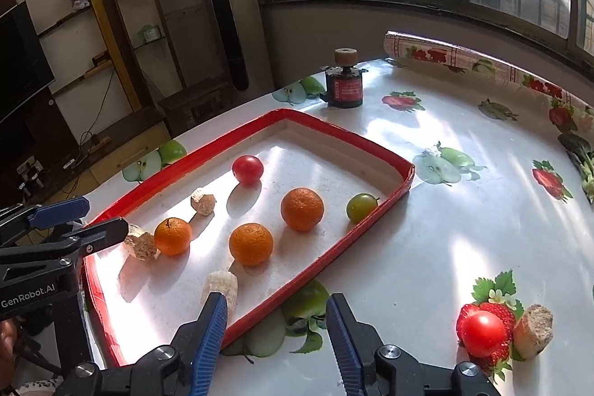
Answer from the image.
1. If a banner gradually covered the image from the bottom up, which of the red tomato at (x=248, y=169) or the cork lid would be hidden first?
the red tomato
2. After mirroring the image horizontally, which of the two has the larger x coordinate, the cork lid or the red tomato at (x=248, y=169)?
the red tomato
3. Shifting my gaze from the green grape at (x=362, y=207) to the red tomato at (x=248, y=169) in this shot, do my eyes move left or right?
left
